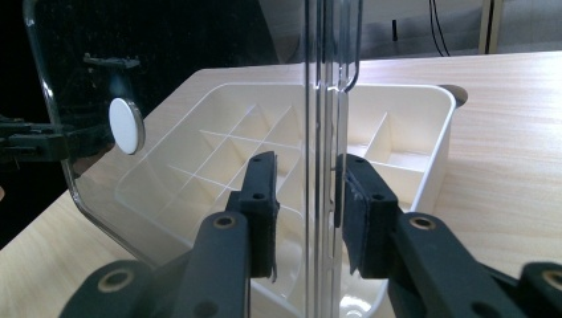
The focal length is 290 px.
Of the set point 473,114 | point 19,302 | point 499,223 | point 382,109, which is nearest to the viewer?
point 499,223

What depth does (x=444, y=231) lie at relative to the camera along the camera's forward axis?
0.067 m

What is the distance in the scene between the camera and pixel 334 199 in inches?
3.35

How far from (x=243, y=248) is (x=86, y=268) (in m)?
0.393

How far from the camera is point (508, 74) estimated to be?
1.019 ft

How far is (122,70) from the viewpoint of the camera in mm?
205

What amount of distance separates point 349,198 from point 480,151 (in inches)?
9.48

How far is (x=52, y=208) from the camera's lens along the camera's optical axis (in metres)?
0.498

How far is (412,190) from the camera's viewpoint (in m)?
0.234

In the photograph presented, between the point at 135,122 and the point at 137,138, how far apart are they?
1.2 cm

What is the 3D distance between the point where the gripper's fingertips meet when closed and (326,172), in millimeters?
31

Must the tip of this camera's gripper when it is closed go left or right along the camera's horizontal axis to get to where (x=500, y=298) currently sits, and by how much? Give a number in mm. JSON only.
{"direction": "right", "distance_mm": 29}

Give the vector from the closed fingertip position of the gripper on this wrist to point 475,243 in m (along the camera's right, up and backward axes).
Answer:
(0.136, -0.056, -0.100)

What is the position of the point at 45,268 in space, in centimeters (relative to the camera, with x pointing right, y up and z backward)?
(-31.8, -14.9, -38.8)

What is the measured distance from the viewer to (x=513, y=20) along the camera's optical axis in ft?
4.416

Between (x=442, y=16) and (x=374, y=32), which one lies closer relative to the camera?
(x=442, y=16)

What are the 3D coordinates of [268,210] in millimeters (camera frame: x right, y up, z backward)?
(-3, -13, -76)

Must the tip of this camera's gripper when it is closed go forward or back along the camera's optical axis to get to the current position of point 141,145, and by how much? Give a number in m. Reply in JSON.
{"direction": "forward", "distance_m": 0.100}

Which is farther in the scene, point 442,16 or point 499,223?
point 442,16

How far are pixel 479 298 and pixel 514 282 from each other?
21 mm

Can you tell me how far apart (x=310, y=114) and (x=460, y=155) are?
248 mm

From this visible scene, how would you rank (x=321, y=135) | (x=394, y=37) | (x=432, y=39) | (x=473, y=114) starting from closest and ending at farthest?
(x=321, y=135) < (x=473, y=114) < (x=432, y=39) < (x=394, y=37)

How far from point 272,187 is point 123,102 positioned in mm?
178

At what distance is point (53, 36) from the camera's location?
0.231 m

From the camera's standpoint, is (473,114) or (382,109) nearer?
(382,109)

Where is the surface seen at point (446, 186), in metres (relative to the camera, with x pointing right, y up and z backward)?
(0.145, -0.024, -0.251)

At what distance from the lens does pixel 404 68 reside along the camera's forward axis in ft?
1.276
